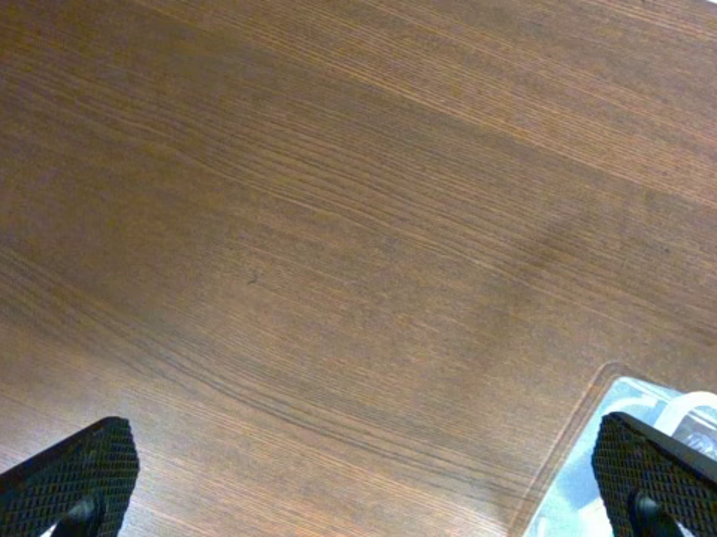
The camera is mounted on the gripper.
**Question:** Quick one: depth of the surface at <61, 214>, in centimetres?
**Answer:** Its depth is about 39.6 cm.

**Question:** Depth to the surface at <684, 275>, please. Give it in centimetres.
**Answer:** Roughly 36.3 cm.

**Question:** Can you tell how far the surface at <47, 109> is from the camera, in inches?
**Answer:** About 15.7 in.

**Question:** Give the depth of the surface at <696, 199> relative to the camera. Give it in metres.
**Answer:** Around 0.363 m.

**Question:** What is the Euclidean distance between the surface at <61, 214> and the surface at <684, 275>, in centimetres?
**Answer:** It's about 49.4 cm.

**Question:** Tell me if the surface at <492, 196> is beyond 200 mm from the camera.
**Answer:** Yes

